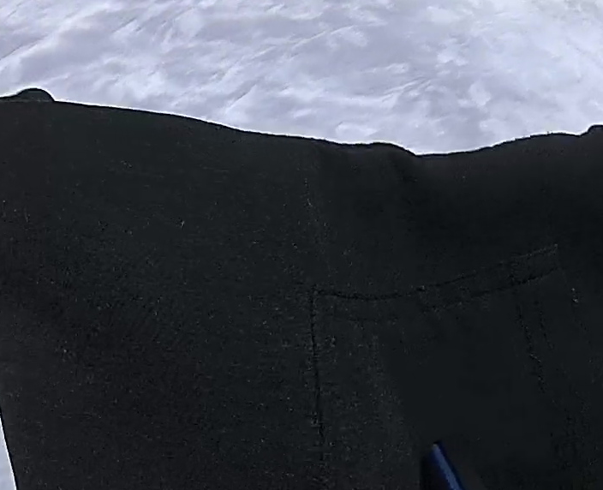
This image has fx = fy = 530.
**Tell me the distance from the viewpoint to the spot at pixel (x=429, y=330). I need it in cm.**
~11.6 centimeters

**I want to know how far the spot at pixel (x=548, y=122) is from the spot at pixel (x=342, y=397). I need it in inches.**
~11.8 inches

